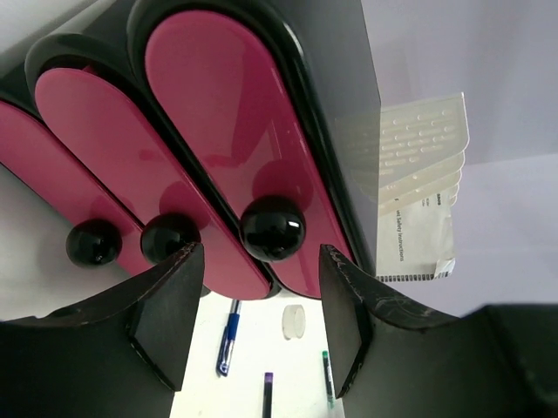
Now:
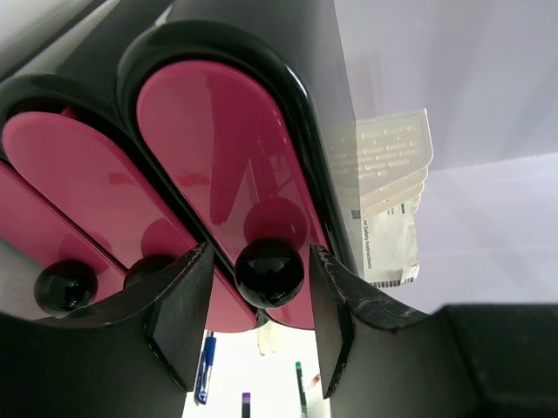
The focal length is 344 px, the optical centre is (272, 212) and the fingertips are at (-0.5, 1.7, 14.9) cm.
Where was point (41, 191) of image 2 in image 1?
[70, 148]
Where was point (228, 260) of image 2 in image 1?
[235, 217]
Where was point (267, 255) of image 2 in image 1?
[270, 209]
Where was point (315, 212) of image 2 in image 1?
[318, 175]
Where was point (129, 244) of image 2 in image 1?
[149, 204]
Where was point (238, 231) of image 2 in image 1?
[245, 188]
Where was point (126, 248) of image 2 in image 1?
[147, 208]
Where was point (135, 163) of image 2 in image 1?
[149, 120]
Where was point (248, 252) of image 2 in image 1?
[253, 207]
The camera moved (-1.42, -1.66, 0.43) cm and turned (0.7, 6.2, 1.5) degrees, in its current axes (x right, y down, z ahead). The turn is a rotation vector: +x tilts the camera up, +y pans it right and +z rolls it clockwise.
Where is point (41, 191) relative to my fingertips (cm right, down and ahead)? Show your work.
In image 1: (70, 148)
Lens distortion: small
Corrected for the turn = (70, 148) rotated by (-0.7, -6.2, -1.5) degrees = (15, 154)
Disparity in y = 154 - 191 = -37 px
Pixels from centre = 154 - 212 = -58 px
Depth = (focal length · move down - pixels from centre · move ahead) / disparity = (344 · (-1.66) - (-58) · 0.43) / (-37) = (-571.04 - (-24.94)) / (-37) = -546.1 / (-37) = 14.8 cm
Right of the camera ≈ -10.1 cm
Down from the camera ≈ -0.9 cm
From the fingertips = (right, down, depth) - fingertips = (-10.1, -0.9, 14.8) - (-0.5, 1.7, 14.9) = (-9.6, -2.6, -0.1) cm
Between the fingers? no
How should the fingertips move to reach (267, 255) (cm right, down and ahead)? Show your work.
In image 1: (270, 209)
Lens distortion: small
Corrected for the turn = (270, 209) rotated by (-0.7, -6.2, -1.5) degrees = (233, 214)
Disparity in y = 214 - 255 = -41 px
Pixels from centre = 214 - 212 = 2 px
Depth = (focal length · move down - pixels from centre · move ahead) / disparity = (344 · (-1.66) - 2 · 0.43) / (-41) = (-571.04 - 0.86) / (-41) = -571.9 / (-41) = 13.9 cm
Right of the camera = (x - centre x) · depth / focal length = (267 - 272) · 13.9 / 344 = -0.2 cm
Down from the camera = (y - centre y) · depth / focal length = (255 - 212) · 13.9 / 344 = 1.7 cm
From the fingertips = (right, down, depth) - fingertips = (-0.2, 1.7, 13.9) - (-0.5, 1.7, 14.9) = (0.3, 0.0, -1.0) cm
Between the fingers? yes
